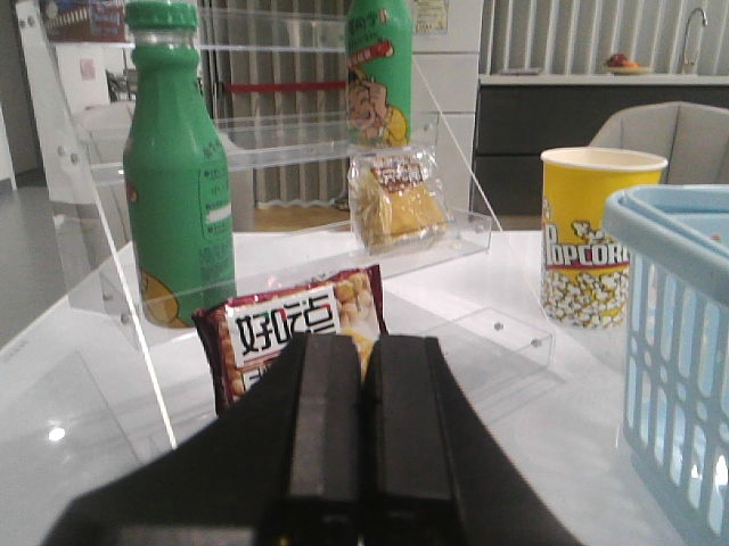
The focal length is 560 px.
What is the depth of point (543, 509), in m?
0.069
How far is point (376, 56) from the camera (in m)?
0.517
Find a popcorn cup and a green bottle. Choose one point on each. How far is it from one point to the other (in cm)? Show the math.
Popcorn cup: at (583, 261), depth ≈ 57.4 cm
Green bottle: at (175, 164), depth ≈ 34.8 cm
Offset across the image ≈ 34.7 cm
Depth offset = 57.4 − 34.8 = 22.6 cm
Total distance = √(offset across the image² + depth offset²) = √(34.7² + 22.6²) = 41.4 cm
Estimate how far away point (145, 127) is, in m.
0.347
